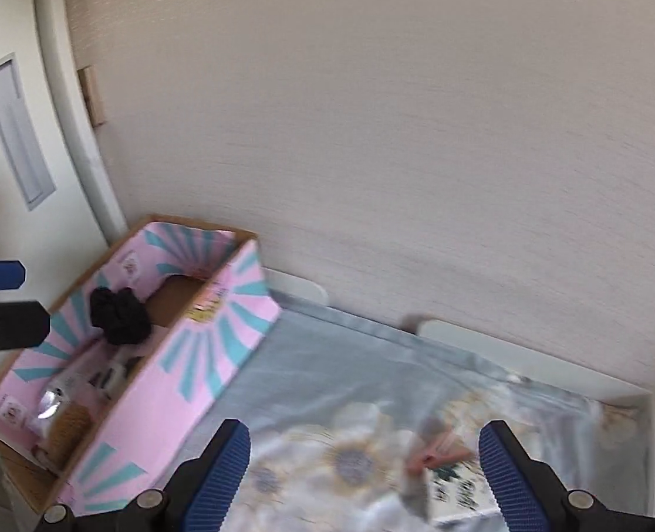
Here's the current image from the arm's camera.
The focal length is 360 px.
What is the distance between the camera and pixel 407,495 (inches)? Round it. 10
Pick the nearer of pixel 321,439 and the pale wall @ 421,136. pale wall @ 421,136
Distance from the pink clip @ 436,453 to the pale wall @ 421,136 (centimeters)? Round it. 27
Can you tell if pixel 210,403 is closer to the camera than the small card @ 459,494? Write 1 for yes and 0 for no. 0
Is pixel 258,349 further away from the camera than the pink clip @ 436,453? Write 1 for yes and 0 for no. 1
